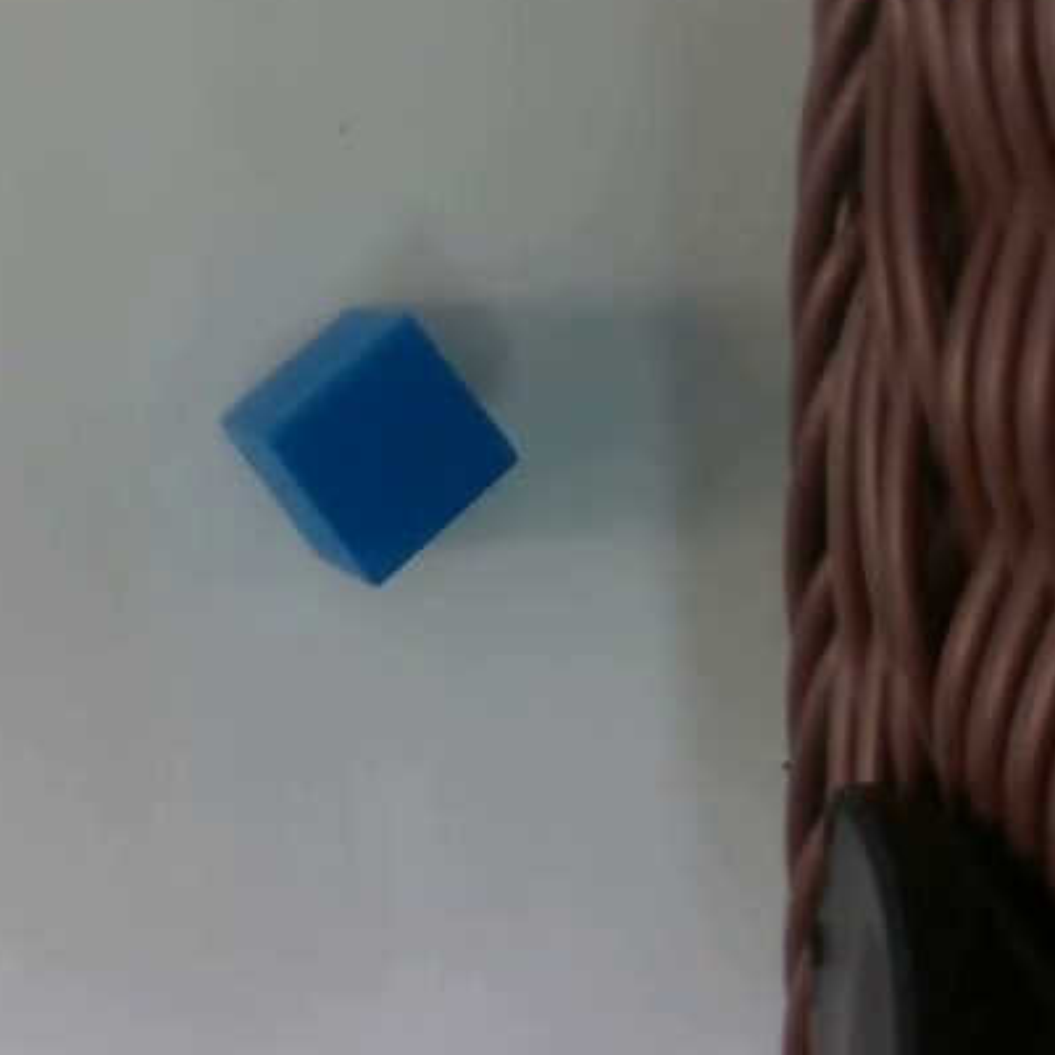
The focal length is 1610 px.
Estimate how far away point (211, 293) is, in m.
0.258
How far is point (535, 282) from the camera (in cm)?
27.6
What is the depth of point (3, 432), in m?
0.250
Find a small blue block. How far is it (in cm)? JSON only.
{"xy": [364, 435], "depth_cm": 24.4}
